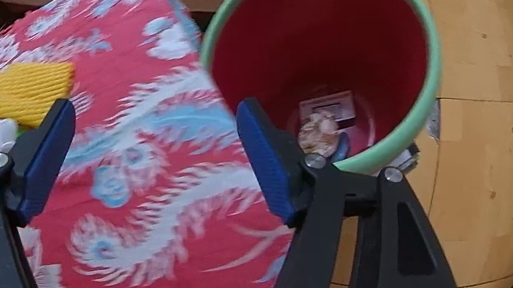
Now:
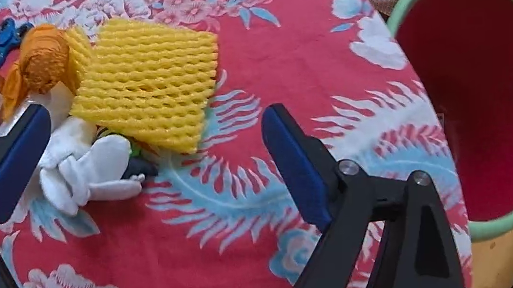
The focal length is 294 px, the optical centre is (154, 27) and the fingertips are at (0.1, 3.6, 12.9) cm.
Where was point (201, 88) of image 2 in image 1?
[57, 92]
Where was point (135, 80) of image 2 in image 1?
[22, 92]
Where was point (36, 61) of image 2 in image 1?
out of view
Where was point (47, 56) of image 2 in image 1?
out of view
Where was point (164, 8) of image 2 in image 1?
[53, 55]
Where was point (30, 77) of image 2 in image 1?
out of view
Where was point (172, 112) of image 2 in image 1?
[40, 106]
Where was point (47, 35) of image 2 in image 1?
out of view
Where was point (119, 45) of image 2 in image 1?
[16, 75]
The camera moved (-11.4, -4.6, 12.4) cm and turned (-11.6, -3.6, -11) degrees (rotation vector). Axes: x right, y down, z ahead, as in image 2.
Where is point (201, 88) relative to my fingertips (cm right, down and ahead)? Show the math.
In image 1: (57, 92)
Lens distortion: too large to triangulate
Estimated depth ~ 17.1 cm
Right of the camera ~ 2.8 cm
Down from the camera ~ 3.7 cm
From the fingertips = (right, down, depth) - fingertips = (2.8, 3.7, 17.1) - (0.1, 3.6, 12.9) = (2.7, 0.1, 4.2) cm
Between the fingers? no
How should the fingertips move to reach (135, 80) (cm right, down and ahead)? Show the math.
In image 1: (22, 92)
Lens distortion: too large to triangulate
Estimated depth ~ 17.0 cm
Right of the camera = (x - centre x) * depth / focal length = (135 - 154) * 17.0 / 294 = -1.1 cm
Down from the camera = (y - centre y) * depth / focal length = (80 - 27) * 17.0 / 294 = 3.1 cm
From the fingertips = (right, down, depth) - fingertips = (-1.1, 3.1, 17.0) - (0.1, 3.6, 12.9) = (-1.2, -0.5, 4.1) cm
Between the fingers? no
